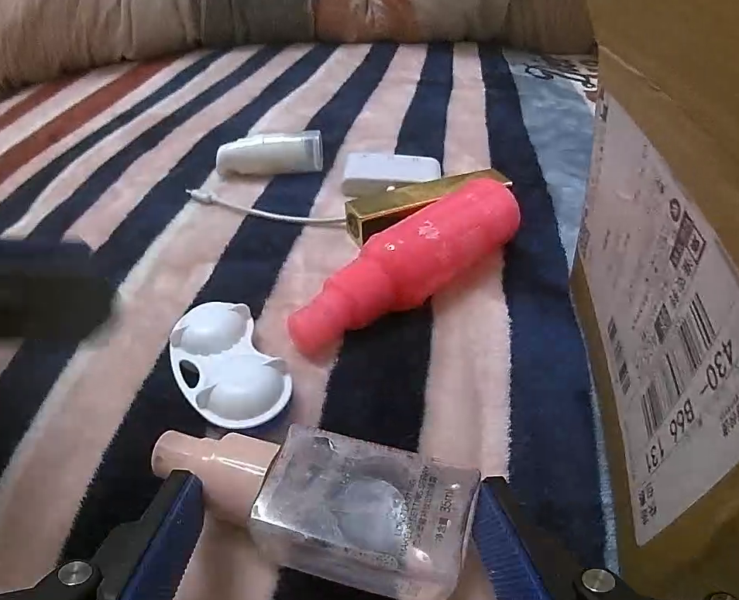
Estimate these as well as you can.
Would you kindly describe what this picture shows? Several small items, including bottles and a white contact lens case, lie on a striped blanket beside a cardboard box, with gripper jaws at the bottom edge.
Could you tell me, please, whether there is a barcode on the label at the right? Yes, the label at the right has a barcode on it.
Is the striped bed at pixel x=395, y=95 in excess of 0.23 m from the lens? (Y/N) Y
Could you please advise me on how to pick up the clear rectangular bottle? Grip it gently but firmly by its flat sides, as its smooth surface could slip.
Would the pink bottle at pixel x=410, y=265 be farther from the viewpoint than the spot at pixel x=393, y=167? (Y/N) N
